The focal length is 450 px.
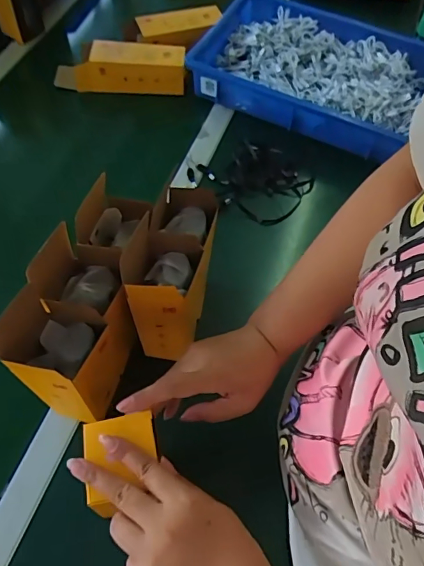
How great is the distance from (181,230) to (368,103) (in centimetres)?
50.2

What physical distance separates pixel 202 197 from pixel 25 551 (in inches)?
17.32

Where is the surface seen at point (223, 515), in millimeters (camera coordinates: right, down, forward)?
(9, 173, 336)

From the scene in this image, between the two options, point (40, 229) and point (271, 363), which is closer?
point (271, 363)

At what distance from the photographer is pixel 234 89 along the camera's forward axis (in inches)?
31.57

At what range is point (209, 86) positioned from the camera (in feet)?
2.741

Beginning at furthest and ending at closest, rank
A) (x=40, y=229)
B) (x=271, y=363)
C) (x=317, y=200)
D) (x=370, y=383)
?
(x=40, y=229), (x=317, y=200), (x=271, y=363), (x=370, y=383)

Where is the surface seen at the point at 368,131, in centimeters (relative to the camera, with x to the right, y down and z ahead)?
(26.8, -25.8, 77.1)

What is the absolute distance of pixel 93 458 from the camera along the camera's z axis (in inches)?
14.57

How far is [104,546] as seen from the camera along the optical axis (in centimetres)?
52.4

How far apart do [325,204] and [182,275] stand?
0.441m

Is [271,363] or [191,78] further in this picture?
[191,78]

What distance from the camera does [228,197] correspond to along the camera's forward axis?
73.8 cm

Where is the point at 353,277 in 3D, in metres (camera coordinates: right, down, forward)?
(0.133, -0.005, 0.423)

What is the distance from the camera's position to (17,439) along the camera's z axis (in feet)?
2.387

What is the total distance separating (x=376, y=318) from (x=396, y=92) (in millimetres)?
726

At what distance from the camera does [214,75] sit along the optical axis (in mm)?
824

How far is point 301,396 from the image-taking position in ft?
1.351

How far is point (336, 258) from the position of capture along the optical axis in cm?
42.5

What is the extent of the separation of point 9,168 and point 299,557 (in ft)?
2.579

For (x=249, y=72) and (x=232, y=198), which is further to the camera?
(x=249, y=72)

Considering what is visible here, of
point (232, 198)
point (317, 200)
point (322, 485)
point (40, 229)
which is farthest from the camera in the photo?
point (40, 229)

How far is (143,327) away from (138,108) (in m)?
0.536
